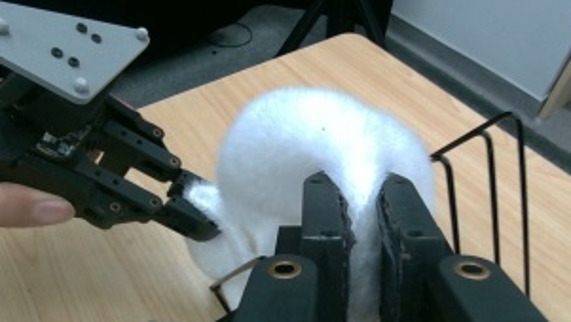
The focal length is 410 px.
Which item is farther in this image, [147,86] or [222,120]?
[147,86]

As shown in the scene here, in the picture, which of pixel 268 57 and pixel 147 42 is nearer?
pixel 147 42

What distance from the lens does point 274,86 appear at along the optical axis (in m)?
0.519

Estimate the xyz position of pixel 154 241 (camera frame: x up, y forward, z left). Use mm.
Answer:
(-71, 367, 113)

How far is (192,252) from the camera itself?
0.289 metres

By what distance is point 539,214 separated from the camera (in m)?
0.377

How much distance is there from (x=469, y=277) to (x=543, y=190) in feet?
1.345

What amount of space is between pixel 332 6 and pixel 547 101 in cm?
80.6

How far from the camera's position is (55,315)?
1.056 feet

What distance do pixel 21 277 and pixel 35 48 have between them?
24.6cm

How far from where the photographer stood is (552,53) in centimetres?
123.2

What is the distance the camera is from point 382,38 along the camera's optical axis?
1433 mm

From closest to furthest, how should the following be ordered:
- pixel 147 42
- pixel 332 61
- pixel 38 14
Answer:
pixel 38 14 → pixel 147 42 → pixel 332 61

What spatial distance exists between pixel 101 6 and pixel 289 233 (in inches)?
60.11

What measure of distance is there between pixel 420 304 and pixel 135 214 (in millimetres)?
196

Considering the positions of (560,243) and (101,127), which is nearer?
(101,127)

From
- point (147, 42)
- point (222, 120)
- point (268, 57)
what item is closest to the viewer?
point (147, 42)

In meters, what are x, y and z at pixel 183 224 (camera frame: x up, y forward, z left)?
(-0.038, 0.250, 0.060)

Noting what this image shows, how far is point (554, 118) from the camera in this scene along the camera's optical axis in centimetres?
136.0

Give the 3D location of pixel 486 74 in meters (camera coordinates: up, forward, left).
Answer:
(0.314, 1.450, -0.732)

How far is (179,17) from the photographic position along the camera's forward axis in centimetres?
158.0

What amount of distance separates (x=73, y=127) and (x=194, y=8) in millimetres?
1507

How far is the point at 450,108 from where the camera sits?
19.20 inches
